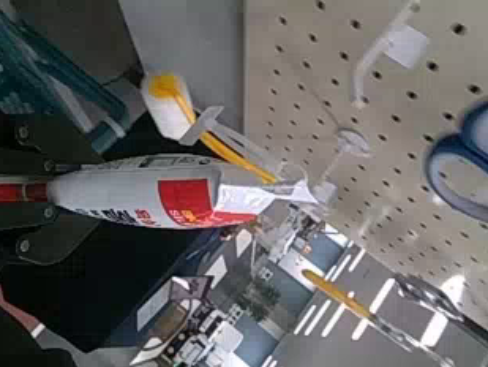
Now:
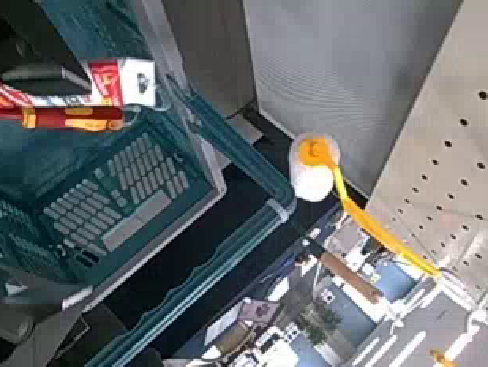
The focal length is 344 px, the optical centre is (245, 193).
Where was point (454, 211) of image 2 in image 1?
[299, 136]
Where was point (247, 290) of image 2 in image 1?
[173, 268]
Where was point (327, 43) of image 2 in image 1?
out of view
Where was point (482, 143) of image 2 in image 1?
[295, 65]
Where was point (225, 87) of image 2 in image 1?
[101, 48]
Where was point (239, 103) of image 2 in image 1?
[122, 67]
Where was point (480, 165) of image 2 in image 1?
[301, 87]
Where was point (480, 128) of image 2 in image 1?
[290, 52]
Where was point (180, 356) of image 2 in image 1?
[113, 344]
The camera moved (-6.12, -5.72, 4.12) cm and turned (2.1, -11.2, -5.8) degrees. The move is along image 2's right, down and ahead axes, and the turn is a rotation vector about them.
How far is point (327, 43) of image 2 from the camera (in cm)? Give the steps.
In image 1: out of view, so can't triangulate
Estimated depth ≈ 34.1 cm
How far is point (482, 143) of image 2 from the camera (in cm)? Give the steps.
In image 1: (295, 65)
Lens distortion: small
Without the rotation = (295, 65) rotated by (-2.1, 11.2, 5.8) degrees = (378, 82)
Parallax in x = 378 − 482 = -104 px
Pixels from centre = 378 − 245 = 133 px
Depth = (focal length × move right − pixels from centre × move ahead) ÷ parallax = (344 × (-6.12) − 133 × 4.12) ÷ (-104) = (-2105.28 − 547.96) ÷ (-104) = -2653.24 ÷ (-104) = 25.5 cm
